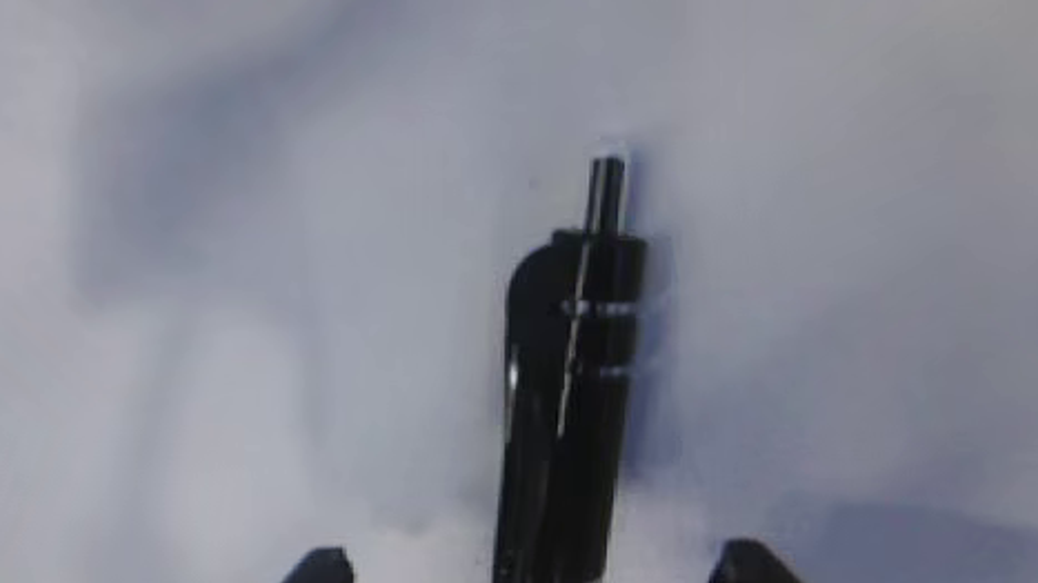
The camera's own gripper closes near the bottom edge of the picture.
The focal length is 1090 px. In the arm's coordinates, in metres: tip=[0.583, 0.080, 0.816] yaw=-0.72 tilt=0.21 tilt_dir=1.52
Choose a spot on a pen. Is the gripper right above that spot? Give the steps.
Pen: pixel (570, 310)
Going straight down, the gripper lands at: (534, 525)
Offset right in the picture ≈ 0.004 m
Offset up in the picture ≈ 0.026 m
Picture right, in the arm's axes = (cos(yaw), sin(yaw)) = (cos(-0.72), sin(-0.72)) = (0.752, -0.659)
Picture up, in the arm's axes = (-sin(yaw), cos(yaw)) = (0.659, 0.752)
Move = offset right × picture right + offset up × picture up = 0.004 × (0.752, -0.659) + 0.026 × (0.659, 0.752) = (0.020, 0.017) m
Goal = tip + move = (0.583, 0.080) + (0.020, 0.017) = (0.603, 0.097) m
Distance to move = √(0.020² + 0.017²) = 0.026 m
Lined up (within 0.02 m)? 0.026 ≥ 0.02, so no
